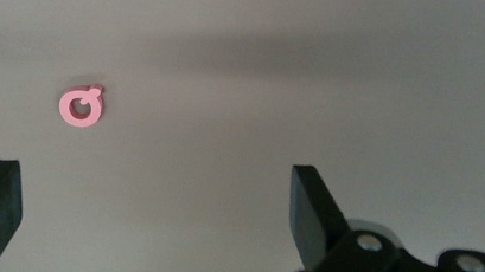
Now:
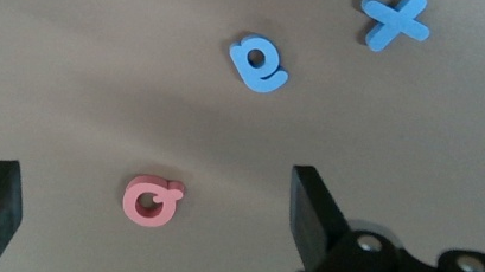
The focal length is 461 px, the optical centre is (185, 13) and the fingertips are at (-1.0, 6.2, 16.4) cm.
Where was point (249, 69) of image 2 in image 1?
out of view
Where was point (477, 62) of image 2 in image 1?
out of view
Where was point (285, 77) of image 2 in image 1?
out of view
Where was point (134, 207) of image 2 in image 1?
[70, 114]
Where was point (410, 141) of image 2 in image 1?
out of view
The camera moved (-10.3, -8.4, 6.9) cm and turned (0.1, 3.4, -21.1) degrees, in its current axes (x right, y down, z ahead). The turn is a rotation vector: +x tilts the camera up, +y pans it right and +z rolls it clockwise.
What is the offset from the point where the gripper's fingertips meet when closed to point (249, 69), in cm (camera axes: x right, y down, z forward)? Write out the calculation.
Same point in image 1: out of view, so can't triangulate
Estimated depth ≈ 25.4 cm
Right of the camera = (x - centre x) * depth / focal length = (249 - 185) * 25.4 / 461 = 3.5 cm
Down from the camera = (y - centre y) * depth / focal length = (69 - 13) * 25.4 / 461 = 3.1 cm
From the fingertips = (right, down, depth) - fingertips = (3.5, 3.1, 25.4) - (-1.0, 6.2, 16.4) = (4.5, -3.1, 9.0) cm
Is that point where the fingertips would close? no
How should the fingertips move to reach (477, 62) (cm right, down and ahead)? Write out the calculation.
Same point in image 1: out of view, so can't triangulate
Estimated depth ≈ 25.3 cm
Right of the camera ≈ 16.2 cm
Down from the camera ≈ 2.7 cm
From the fingertips = (right, down, depth) - fingertips = (16.2, 2.7, 25.3) - (-1.0, 6.2, 16.4) = (17.2, -3.5, 8.9) cm
Is that point where the fingertips would close? no
